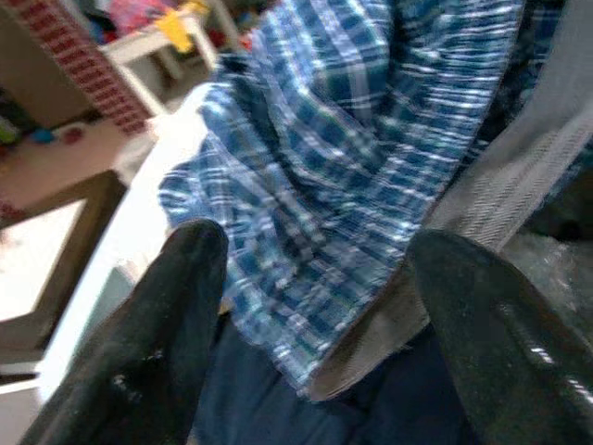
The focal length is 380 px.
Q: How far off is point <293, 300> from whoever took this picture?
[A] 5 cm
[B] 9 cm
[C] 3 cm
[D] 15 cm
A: D
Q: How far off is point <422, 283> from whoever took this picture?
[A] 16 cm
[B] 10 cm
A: B
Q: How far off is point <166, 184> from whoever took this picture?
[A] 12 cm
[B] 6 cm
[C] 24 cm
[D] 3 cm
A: C
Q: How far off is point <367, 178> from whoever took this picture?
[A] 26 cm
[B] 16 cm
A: B
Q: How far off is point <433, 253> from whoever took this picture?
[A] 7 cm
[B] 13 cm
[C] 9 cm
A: C
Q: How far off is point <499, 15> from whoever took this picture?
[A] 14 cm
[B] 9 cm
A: A
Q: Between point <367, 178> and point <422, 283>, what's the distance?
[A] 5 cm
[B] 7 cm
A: B
